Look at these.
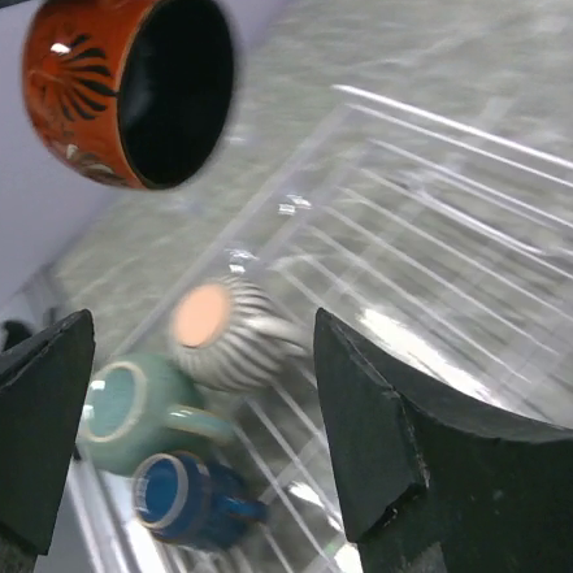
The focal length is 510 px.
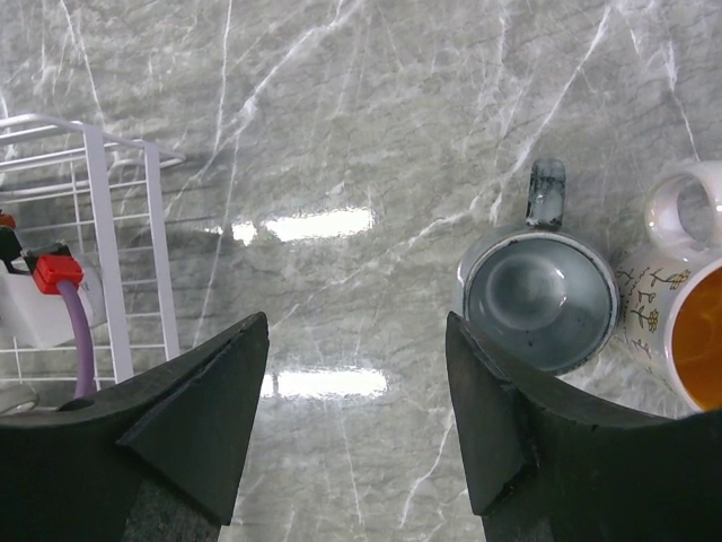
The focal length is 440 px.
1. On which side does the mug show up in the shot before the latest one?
Left.
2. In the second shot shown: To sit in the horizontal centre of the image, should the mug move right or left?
Left.
